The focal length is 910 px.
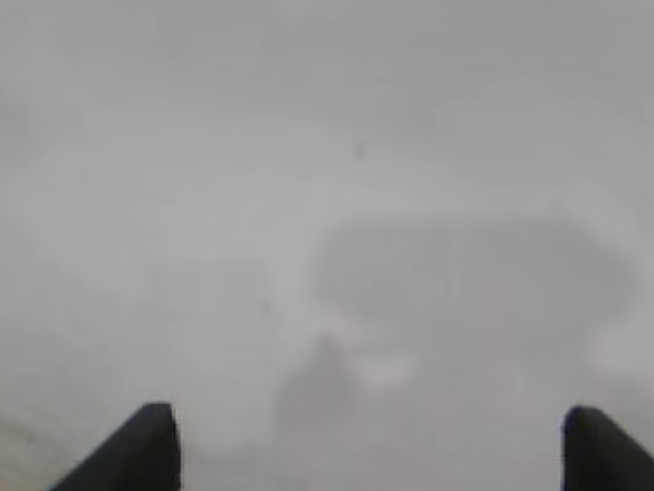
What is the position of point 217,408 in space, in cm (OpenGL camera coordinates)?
(-2.9, -4.4, -24.6)

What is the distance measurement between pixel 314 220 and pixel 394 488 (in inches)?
2.89

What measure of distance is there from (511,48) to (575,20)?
18 mm

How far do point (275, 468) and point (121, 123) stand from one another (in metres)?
0.10

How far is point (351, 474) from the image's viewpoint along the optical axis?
0.781ft

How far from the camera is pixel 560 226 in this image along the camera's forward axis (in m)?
0.23

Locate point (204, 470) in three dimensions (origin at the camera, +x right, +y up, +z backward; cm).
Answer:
(-3.2, -6.0, -24.5)

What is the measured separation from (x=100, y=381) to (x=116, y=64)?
0.09 metres

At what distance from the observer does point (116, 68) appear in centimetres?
26.1

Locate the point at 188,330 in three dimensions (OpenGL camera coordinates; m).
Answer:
(-0.037, -0.023, -0.250)

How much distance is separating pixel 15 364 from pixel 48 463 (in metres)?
0.03

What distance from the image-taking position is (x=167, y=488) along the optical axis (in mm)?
114

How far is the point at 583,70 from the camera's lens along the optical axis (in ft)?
0.78

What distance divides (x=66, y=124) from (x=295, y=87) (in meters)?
0.07

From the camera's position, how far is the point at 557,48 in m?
0.24

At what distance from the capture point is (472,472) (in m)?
0.23

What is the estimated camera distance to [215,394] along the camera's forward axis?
0.809 ft

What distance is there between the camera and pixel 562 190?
236 mm
